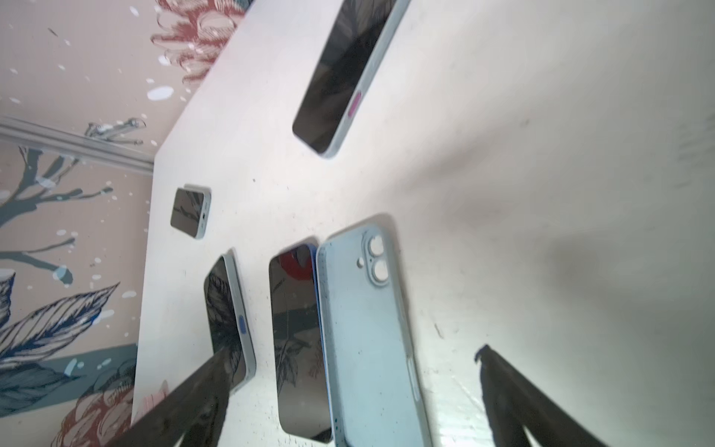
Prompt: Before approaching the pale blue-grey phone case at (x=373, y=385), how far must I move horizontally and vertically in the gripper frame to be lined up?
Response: right by 1.2 centimetres; down by 9.1 centimetres

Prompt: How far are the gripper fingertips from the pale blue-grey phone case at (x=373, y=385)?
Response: about 10.4 centimetres

